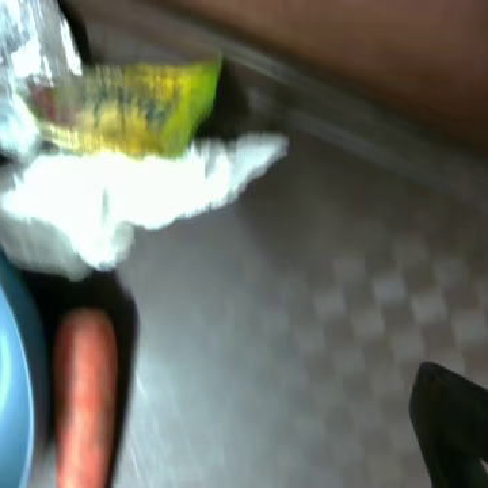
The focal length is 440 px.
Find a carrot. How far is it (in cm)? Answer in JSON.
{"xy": [87, 363], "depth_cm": 18.6}
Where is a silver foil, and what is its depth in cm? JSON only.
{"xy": [15, 48], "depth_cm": 19.2}
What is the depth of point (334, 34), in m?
0.182
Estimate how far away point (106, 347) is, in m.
0.191
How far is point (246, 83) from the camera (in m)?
0.186
